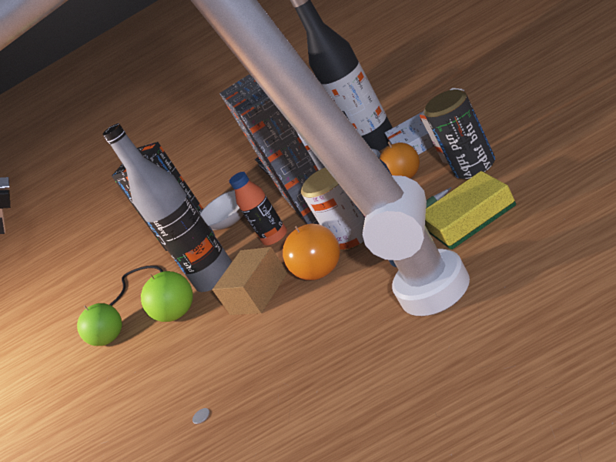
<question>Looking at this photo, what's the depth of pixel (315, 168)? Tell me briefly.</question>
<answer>Close to 1.34m.</answer>
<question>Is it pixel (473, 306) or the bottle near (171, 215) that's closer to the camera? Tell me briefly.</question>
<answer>That's pixel (473, 306).</answer>
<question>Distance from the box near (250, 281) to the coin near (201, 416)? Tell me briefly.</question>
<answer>Estimated: 0.22m.</answer>
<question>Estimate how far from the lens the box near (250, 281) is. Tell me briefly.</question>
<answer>Looks like 1.24m.</answer>
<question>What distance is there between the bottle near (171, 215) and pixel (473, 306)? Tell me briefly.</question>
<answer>I'd say 0.51m.</answer>
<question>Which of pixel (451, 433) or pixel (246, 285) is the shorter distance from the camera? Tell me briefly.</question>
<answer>Closer: pixel (451, 433)</answer>
